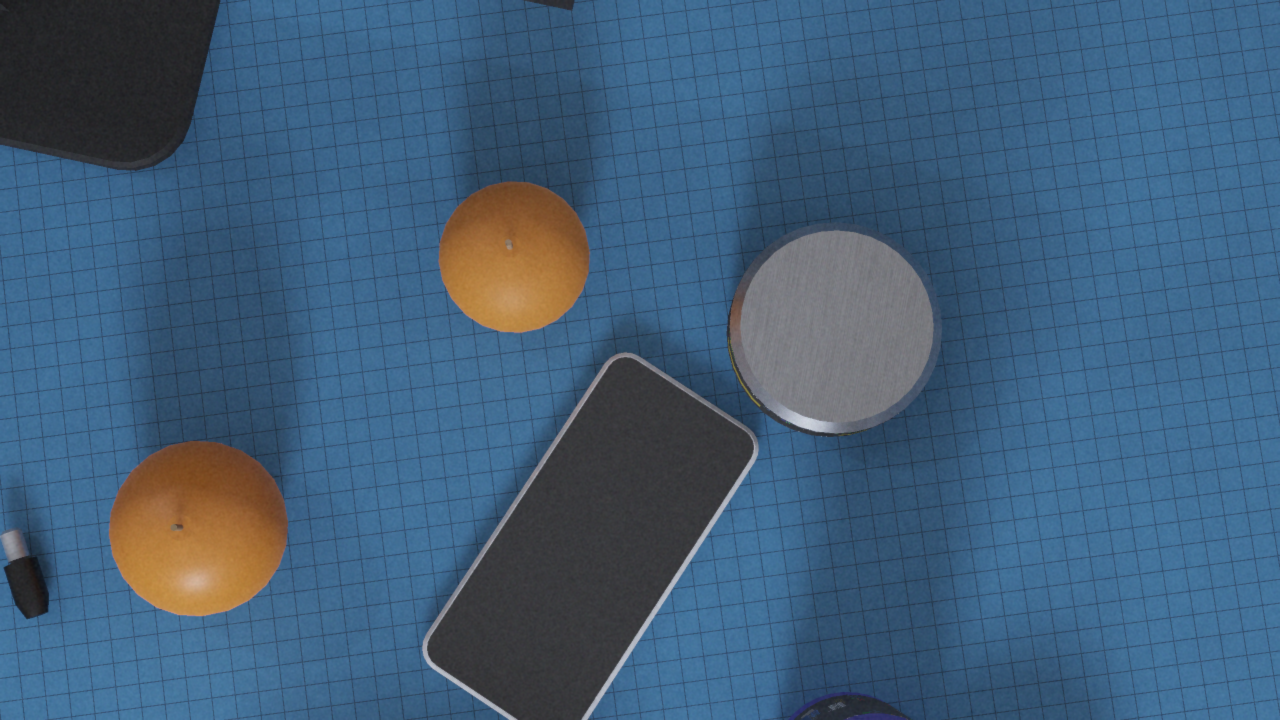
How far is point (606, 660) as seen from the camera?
0.778 m

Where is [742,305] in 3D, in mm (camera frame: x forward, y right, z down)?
(765, 41, -22)

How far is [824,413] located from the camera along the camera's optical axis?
76.0 cm

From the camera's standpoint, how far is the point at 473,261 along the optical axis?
0.748 metres

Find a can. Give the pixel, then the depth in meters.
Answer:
(834, 329), 0.764 meters

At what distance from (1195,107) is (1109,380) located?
0.399ft

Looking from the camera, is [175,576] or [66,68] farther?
[66,68]

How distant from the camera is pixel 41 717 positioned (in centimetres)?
78.4

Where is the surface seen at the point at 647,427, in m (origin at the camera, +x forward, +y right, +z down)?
(0.787, 0.003, 0.028)

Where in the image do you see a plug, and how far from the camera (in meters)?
(24, 575), 0.776 meters

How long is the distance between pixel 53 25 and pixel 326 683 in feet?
0.972

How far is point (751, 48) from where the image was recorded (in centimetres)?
81.0

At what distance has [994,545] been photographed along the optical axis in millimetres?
791

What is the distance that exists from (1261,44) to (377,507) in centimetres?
41.9

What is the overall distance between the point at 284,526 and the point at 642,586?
0.478ft

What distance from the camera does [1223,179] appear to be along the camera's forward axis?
2.641 ft

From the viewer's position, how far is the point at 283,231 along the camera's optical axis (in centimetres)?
80.2

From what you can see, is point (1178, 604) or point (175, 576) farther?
point (1178, 604)
